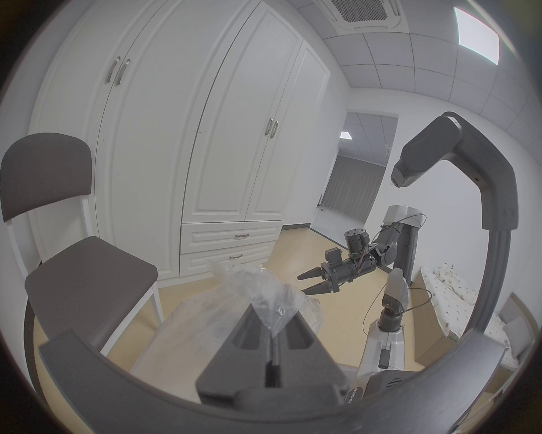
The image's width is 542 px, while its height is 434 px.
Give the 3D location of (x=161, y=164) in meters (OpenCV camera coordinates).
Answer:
(-0.454, -0.221, 0.499)

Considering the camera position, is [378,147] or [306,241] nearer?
[306,241]

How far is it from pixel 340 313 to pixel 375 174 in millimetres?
6298

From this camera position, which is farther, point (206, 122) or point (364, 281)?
point (364, 281)

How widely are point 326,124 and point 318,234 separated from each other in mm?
1915

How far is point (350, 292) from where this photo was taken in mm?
1198

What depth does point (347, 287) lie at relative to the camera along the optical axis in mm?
1282

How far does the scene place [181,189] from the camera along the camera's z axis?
604 millimetres

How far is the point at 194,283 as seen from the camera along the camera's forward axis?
0.863 m

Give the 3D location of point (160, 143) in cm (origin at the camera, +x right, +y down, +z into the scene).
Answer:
(-44.2, -29.6, 46.3)

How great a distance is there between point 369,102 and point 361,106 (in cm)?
16.0

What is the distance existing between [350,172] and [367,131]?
2.767 meters

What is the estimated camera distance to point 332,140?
2.262 metres

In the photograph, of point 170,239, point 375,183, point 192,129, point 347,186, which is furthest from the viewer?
point 347,186

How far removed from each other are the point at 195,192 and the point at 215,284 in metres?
0.634

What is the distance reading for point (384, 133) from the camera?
2.988m

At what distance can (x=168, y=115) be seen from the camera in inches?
17.04

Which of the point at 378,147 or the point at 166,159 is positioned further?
the point at 378,147

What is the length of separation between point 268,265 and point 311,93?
145.7 cm

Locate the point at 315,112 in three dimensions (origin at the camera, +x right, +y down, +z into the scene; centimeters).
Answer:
(34.9, -80.8, 95.4)

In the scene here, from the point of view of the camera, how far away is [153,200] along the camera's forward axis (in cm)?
53.3

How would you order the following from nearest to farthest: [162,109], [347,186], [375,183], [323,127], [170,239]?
[162,109] < [170,239] < [323,127] < [375,183] < [347,186]

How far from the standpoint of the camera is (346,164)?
6.067 m
